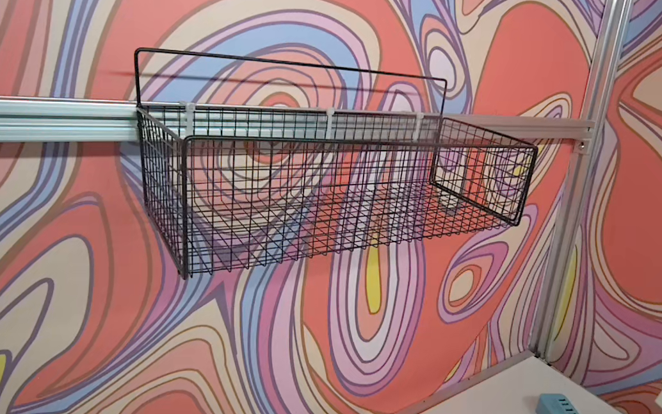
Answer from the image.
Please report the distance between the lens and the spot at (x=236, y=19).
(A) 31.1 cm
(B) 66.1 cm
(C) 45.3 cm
C
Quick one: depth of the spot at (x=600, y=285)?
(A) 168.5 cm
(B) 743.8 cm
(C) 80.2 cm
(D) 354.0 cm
C
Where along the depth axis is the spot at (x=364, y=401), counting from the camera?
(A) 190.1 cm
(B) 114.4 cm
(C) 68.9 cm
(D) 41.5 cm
C
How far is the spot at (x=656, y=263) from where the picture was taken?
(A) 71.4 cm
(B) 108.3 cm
A
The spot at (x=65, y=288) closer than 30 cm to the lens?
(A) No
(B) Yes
A
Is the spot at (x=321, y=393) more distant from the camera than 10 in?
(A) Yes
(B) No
A
